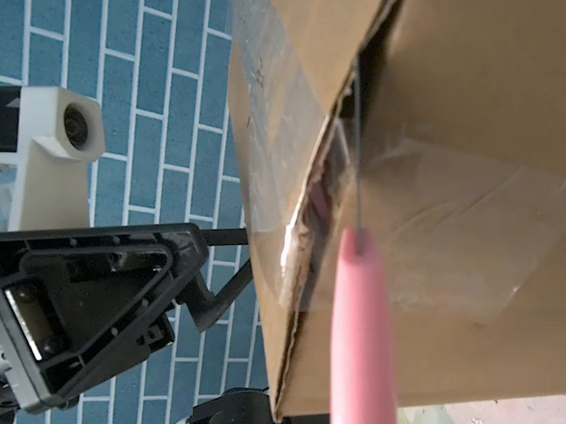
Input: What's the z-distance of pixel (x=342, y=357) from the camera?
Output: 69 millimetres
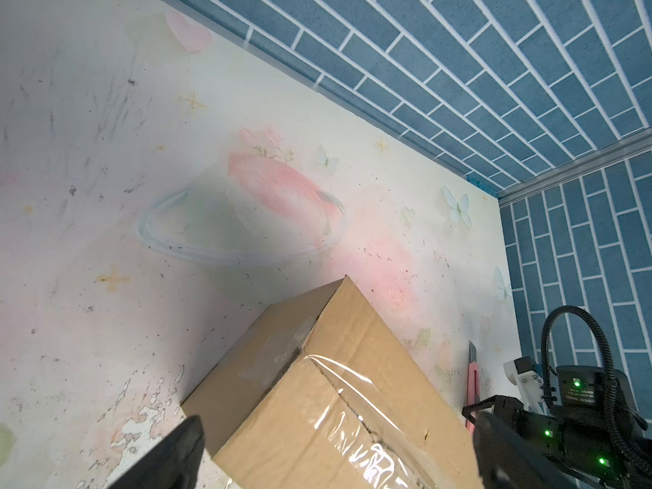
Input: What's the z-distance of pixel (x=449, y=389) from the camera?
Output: 480 millimetres
